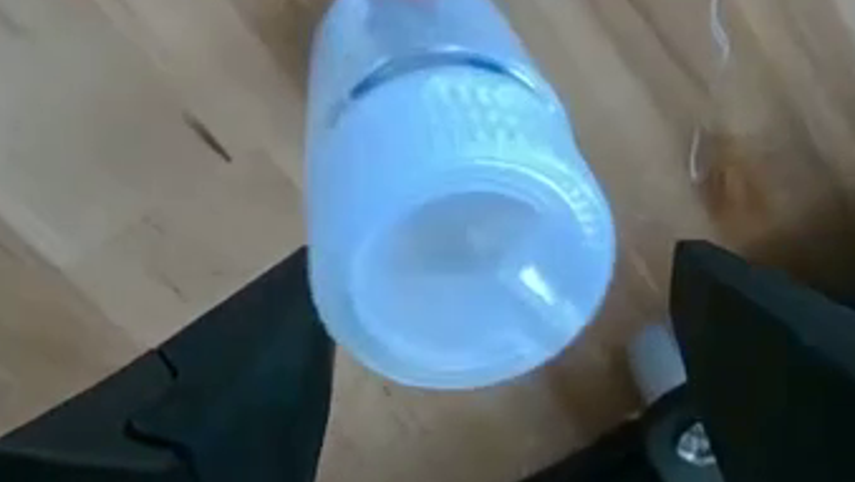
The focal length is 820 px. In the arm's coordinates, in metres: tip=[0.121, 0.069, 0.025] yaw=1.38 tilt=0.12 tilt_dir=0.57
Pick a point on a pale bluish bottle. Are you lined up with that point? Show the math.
Pale bluish bottle: pixel (445, 180)
Spot straight below the gripper: (482, 141)
Error right in the picture ≈ -0.012 m
Error up in the picture ≈ 0.026 m (measured in the arm's xy plane; from this camera angle, the point appears below the landing spot)
Picture right, in the arm's axes = (cos(yaw), sin(yaw)) = (cos(1.38), sin(1.38)) = (0.190, 0.982)
Picture up, in the arm's axes = (-sin(yaw), cos(yaw)) = (-0.982, 0.190)
Move = error right · picture right + error up · picture up = -0.012 · (0.190, 0.982) + 0.026 · (-0.982, 0.190) = (-0.028, -0.007) m
Goal = tip + move = (0.121, 0.069) + (-0.028, -0.007) = (0.093, 0.062) m
Distance to move = √((-0.028)² + (-0.007)²) = 0.029 m
Lined up (within 0.02 m)? 0.029 ≥ 0.02, so no
